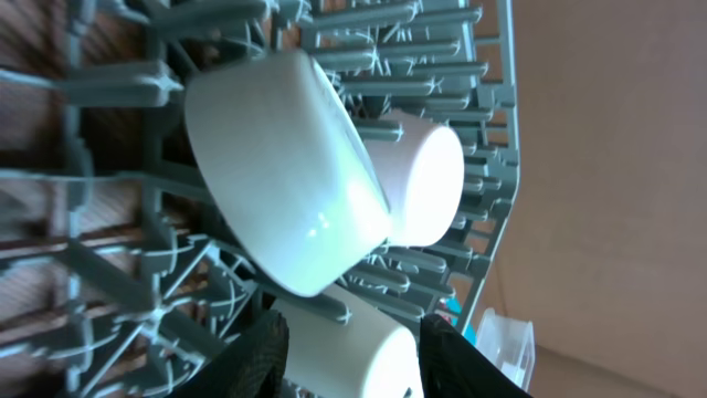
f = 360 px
The axial distance from the jaws to the small white cup at (418, 164) is 17.0 centimetres.
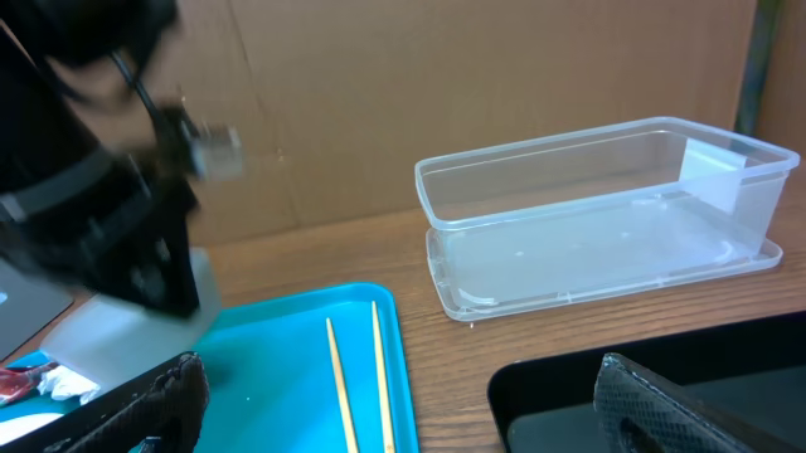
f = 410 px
The axial distance from the jaws to the black tray at (728, 354) is 14.2 centimetres.
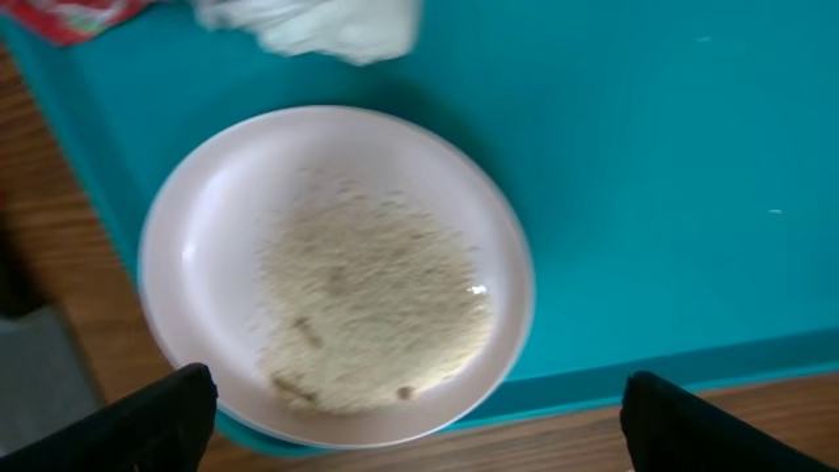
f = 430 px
The axial distance from the jaws to the white tissue wad is 9.5 centimetres.
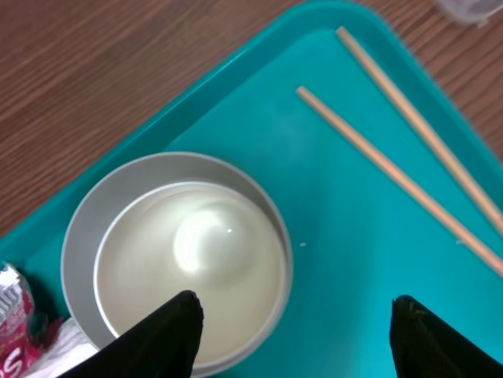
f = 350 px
The axial distance from the jaws to the red wrapper is 7.3 centimetres.
